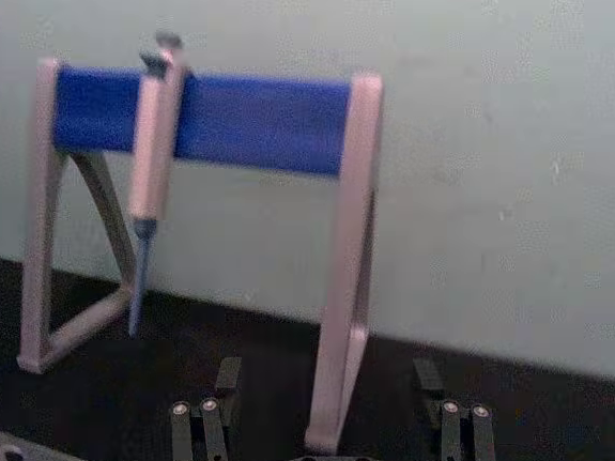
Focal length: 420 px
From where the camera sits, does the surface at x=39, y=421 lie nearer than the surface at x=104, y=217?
yes
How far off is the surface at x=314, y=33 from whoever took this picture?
39.6 cm
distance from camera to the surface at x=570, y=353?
42.8 cm
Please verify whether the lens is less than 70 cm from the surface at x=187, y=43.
yes
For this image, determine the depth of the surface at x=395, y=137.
40.7 cm
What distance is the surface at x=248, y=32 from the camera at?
41.2 cm
